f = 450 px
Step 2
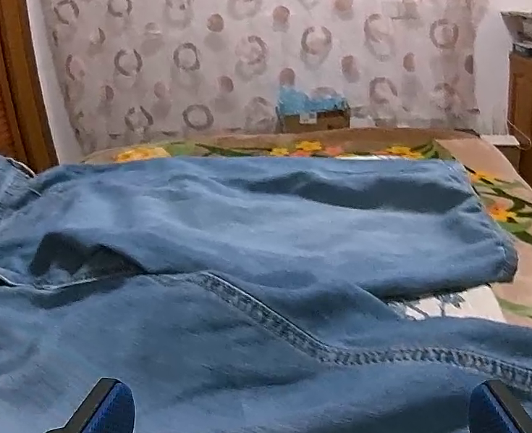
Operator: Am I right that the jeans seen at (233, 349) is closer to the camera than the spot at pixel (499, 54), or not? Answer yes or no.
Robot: yes
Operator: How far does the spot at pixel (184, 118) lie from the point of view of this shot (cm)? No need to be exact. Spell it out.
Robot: two hundred forty-two centimetres
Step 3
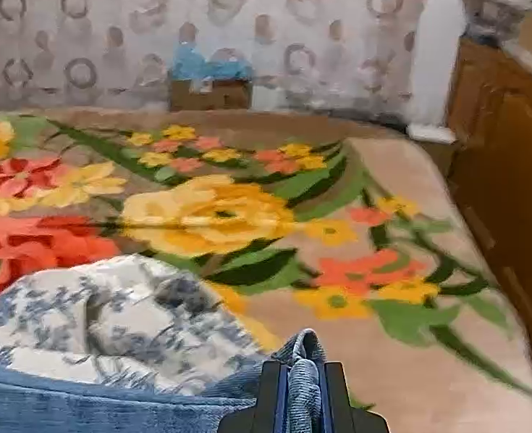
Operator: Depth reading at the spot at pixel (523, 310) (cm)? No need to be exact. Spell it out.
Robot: one hundred twenty-eight centimetres
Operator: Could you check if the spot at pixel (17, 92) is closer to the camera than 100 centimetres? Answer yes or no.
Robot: no
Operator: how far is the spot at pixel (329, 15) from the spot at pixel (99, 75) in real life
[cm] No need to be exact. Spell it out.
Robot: one hundred ten centimetres
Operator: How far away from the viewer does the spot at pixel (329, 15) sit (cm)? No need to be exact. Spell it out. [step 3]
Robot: one hundred eighty-seven centimetres
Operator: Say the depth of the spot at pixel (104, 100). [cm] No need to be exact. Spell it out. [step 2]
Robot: two hundred forty-one centimetres
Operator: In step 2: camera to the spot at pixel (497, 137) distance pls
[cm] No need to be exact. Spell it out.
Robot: two hundred centimetres
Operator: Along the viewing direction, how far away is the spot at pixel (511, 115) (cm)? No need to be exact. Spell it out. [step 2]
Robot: two hundred fourteen centimetres
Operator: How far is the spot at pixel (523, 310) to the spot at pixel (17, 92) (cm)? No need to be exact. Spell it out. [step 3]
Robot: two hundred forty-one centimetres
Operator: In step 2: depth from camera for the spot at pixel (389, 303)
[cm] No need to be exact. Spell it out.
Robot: thirty-one centimetres
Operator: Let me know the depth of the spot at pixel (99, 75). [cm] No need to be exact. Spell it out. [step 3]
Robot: one hundred ninety-seven centimetres
